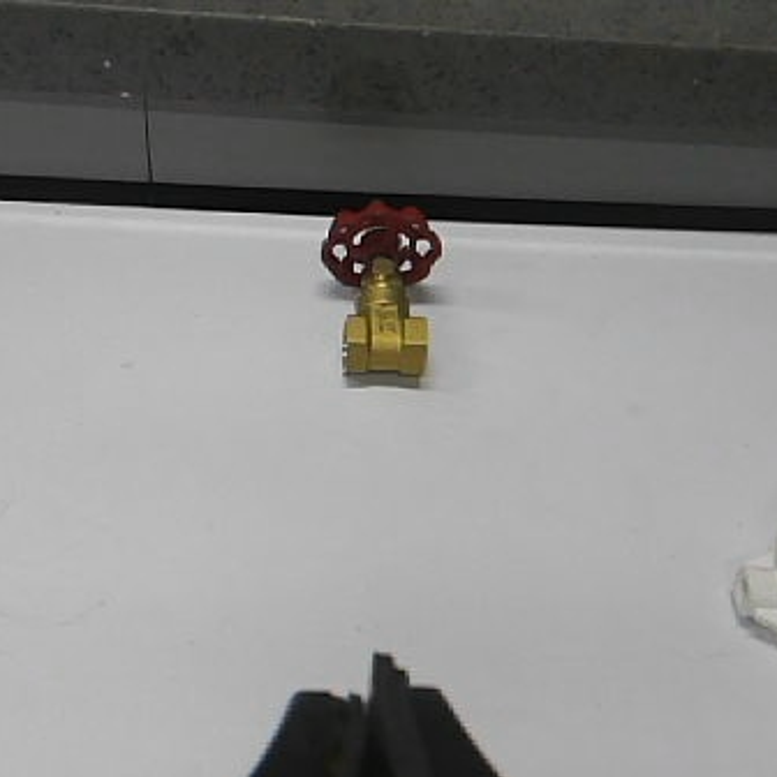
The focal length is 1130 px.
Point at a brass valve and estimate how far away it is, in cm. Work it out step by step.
Pixel: (385, 248)
Edge pixels: (376, 374), (383, 203)
Span in pixels = √((383 - 376)² + (374 - 203)²) = 171 px
Physical span ≈ 7.4 cm
Depth = focal length · physical span / span in pixels = 1130 · 7.4 / 171 = 48.9 cm
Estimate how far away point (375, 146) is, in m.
0.535
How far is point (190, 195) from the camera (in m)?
0.553
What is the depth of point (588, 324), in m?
0.513
